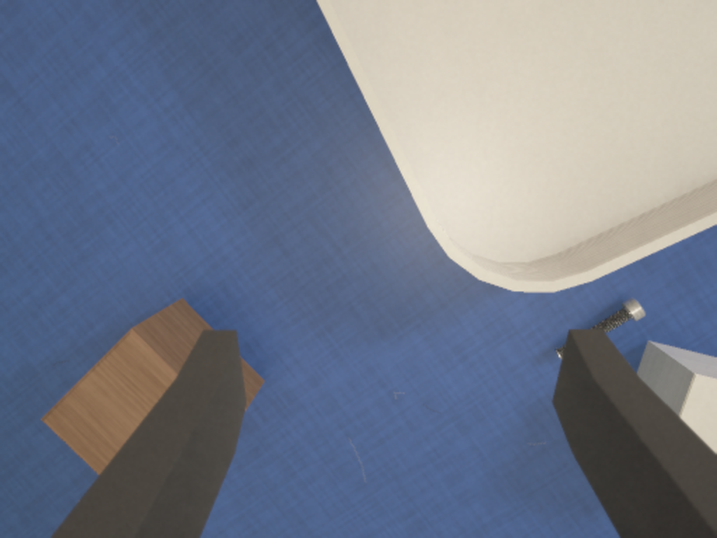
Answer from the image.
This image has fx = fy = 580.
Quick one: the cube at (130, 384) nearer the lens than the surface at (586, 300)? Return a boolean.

true

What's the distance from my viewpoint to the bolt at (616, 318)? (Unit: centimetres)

25 centimetres

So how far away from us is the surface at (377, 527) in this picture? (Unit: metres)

0.28 metres

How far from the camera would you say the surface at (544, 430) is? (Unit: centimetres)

26 centimetres

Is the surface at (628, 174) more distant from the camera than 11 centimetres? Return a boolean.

true

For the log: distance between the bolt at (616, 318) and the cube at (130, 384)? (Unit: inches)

8 inches

